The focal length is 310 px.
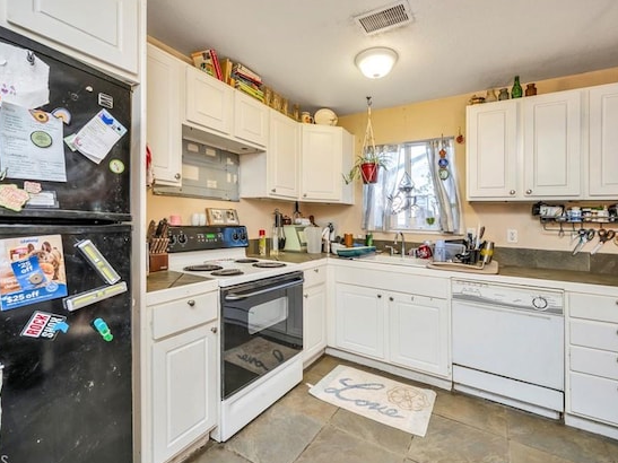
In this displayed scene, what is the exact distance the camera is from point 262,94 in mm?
2557

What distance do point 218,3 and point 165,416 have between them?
2136 mm

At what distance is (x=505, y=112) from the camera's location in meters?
2.38

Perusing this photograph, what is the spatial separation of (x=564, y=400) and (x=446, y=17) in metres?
2.41

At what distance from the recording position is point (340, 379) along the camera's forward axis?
243 cm

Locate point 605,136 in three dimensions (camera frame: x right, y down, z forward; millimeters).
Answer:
(1982, -640, 2106)

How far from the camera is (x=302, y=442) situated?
1.76 meters

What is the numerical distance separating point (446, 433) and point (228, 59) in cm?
287

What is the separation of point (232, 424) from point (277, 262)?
1070mm

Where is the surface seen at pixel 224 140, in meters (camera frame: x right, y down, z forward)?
(-0.64, -0.68, 2.29)

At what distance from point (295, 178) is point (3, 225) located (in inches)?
90.4

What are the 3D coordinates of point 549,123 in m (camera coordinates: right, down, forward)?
(1.73, -0.78, 2.25)

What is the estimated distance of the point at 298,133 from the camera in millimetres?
2989

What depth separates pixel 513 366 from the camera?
82.0 inches

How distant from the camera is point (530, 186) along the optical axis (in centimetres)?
232

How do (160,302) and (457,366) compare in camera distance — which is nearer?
(160,302)

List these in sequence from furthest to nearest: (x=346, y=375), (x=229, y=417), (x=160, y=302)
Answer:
(x=346, y=375) → (x=229, y=417) → (x=160, y=302)

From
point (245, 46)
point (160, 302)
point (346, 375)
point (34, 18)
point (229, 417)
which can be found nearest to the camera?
point (34, 18)

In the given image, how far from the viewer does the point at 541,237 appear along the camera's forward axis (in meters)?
2.52

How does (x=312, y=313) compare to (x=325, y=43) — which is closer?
(x=325, y=43)

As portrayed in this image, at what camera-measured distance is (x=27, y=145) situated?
885 millimetres

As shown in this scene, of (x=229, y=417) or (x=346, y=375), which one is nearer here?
(x=229, y=417)

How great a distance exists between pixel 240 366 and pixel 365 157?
2.11 metres
